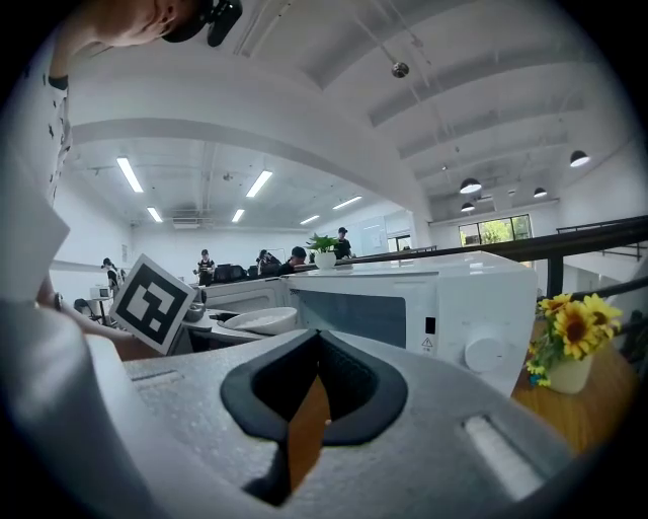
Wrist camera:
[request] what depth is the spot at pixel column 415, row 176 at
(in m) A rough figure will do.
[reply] About 3.98m.
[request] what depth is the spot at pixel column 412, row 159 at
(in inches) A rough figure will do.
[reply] About 130in.
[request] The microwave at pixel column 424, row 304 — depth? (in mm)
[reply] About 162mm.
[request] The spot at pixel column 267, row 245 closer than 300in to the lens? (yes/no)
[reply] Yes.
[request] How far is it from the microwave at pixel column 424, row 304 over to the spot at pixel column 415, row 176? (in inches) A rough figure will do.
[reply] About 210in.
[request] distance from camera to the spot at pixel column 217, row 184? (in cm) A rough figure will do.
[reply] About 332cm.
